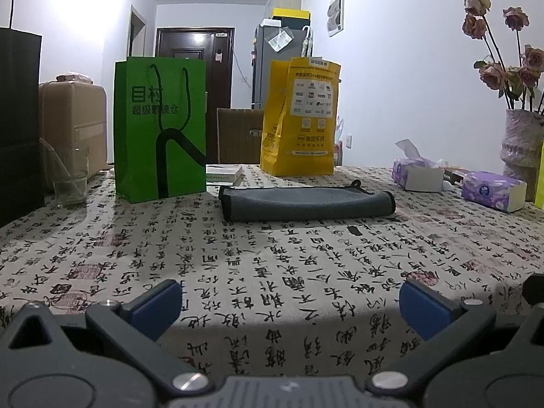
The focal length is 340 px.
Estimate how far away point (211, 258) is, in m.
0.39
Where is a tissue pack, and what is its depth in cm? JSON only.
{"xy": [497, 192], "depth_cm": 65.2}
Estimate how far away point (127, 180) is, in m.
0.58
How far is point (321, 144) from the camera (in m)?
0.89
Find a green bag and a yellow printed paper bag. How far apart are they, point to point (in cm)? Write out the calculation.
Green bag: pixel (160, 150), depth ≈ 60.4 cm
Yellow printed paper bag: pixel (299, 119), depth ≈ 83.9 cm
Gap in the image plane ≈ 28.7 cm
Depth gap = 83.9 − 60.4 = 23.5 cm
Distance = √(gap in the image plane² + depth gap²) = √(28.7² + 23.5²) = 37.1 cm
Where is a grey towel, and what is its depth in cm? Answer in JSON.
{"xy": [279, 204], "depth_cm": 53.1}
